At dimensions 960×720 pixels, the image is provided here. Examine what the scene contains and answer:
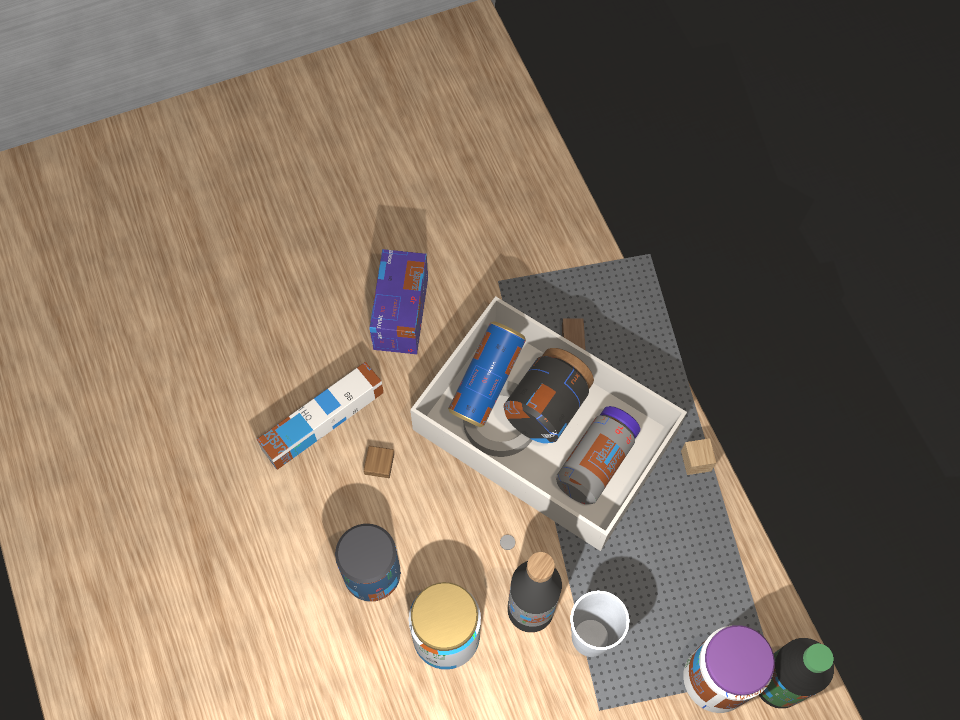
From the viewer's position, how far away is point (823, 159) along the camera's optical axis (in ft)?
8.21

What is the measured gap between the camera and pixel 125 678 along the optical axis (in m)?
1.47

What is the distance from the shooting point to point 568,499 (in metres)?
1.56

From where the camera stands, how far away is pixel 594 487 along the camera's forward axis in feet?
4.96

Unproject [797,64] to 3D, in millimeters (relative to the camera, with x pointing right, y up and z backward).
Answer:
(702, 653, -2600)

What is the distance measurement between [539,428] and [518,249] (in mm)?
320

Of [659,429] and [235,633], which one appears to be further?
[659,429]

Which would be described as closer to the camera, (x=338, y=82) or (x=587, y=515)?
(x=587, y=515)

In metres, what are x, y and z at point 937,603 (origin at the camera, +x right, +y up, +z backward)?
(0.826, -0.439, -2.123)

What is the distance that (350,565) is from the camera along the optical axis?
141.3 cm

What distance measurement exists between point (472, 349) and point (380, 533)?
32.0 centimetres

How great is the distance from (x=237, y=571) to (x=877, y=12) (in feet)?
6.47

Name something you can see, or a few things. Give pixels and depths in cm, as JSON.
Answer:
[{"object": "block", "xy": [698, 456], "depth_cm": 155.1}]

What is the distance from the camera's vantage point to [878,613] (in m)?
2.12

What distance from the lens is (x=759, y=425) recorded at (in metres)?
2.26

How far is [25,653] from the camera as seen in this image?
2073 mm

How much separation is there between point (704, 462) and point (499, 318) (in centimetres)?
34.3

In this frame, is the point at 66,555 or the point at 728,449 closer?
the point at 66,555
